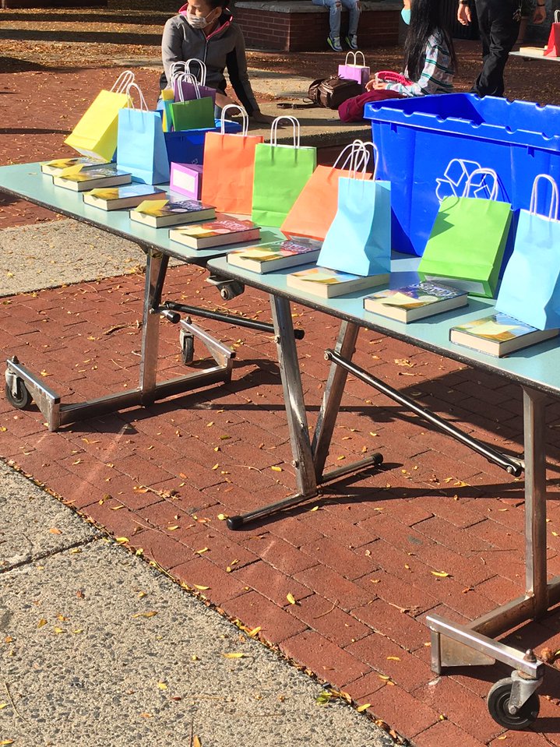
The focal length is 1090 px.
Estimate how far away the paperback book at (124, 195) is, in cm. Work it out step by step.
Endpoints: (85, 203), (164, 190)
Real size: about 28.3 cm
Size in the image = sqrt((164 - 85)^2 + (203 - 190)^2) = 80 px
Distance = focal length * real size / size in the image = 1090 * 28.3 / 80 = 385.6 cm
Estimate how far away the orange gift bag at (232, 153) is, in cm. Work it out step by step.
Endpoints: (238, 105), (220, 213)
Real size: about 37.1 cm
Size in the image = sqrt((238 - 220)^2 + (213 - 105)^2) = 109 px
Distance = focal length * real size / size in the image = 1090 * 37.1 / 109 = 371.0 cm
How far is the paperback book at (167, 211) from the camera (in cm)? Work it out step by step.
Endpoints: (129, 217), (213, 208)
Real size: about 28.0 cm
Size in the image = sqrt((213 - 129)^2 + (217 - 208)^2) = 84 px
Distance = focal length * real size / size in the image = 1090 * 28.0 / 84 = 363.3 cm
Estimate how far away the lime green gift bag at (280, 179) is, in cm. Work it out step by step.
Endpoints: (300, 134), (251, 216)
Real size: about 30.9 cm
Size in the image = sqrt((300 - 251)^2 + (216 - 134)^2) = 96 px
Distance = focal length * real size / size in the image = 1090 * 30.9 / 96 = 350.8 cm
